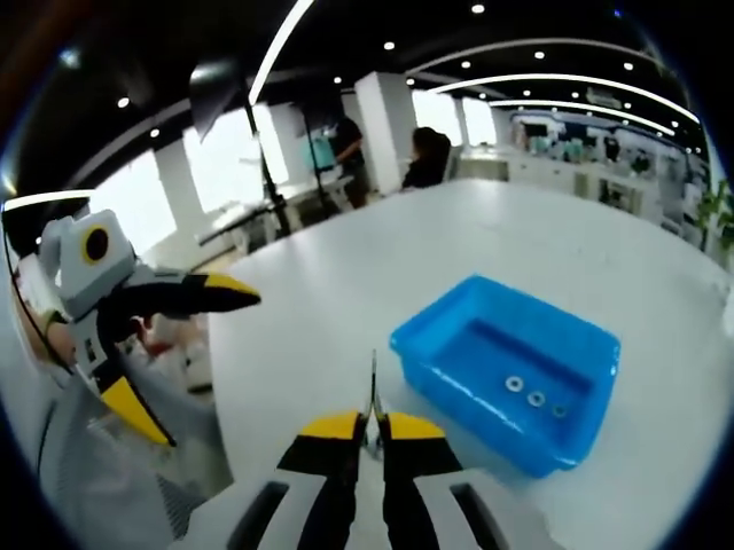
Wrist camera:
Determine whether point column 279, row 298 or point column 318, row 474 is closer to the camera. point column 318, row 474
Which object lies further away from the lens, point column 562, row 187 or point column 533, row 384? point column 562, row 187
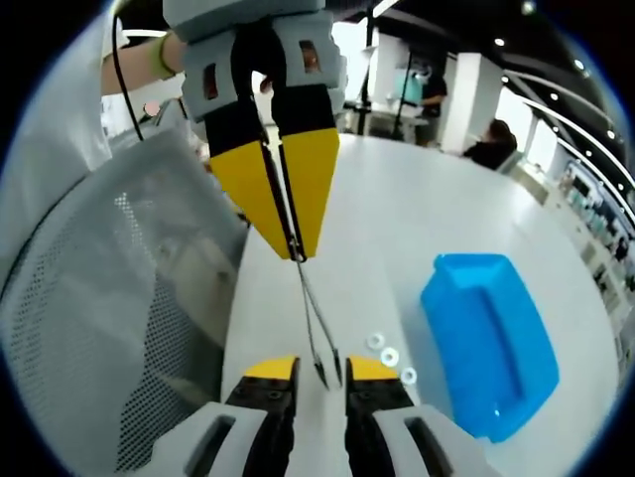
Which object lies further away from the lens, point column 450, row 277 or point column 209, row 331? point column 209, row 331
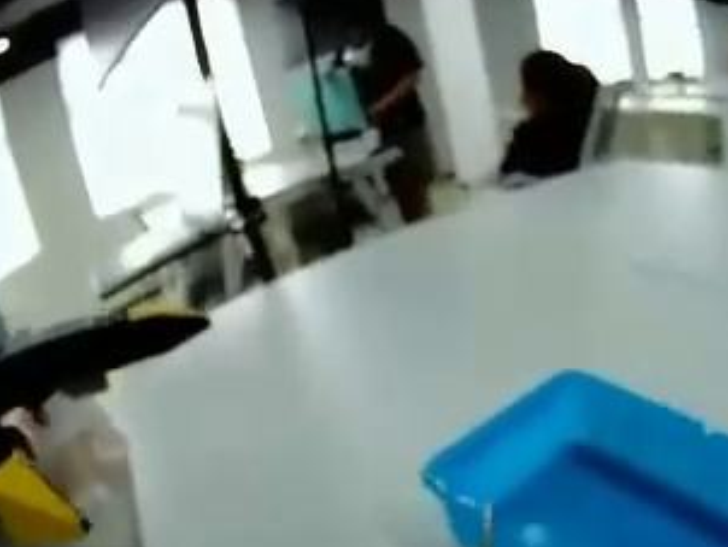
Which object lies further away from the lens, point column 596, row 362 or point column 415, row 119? point column 415, row 119
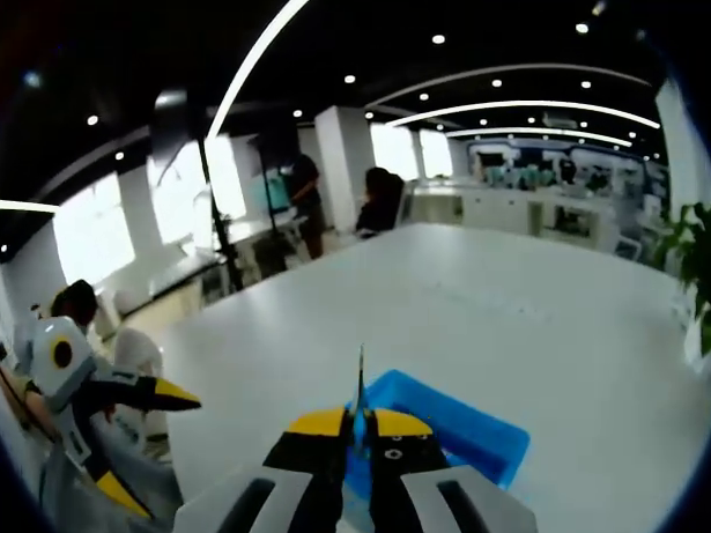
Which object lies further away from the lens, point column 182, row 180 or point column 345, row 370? point column 182, row 180
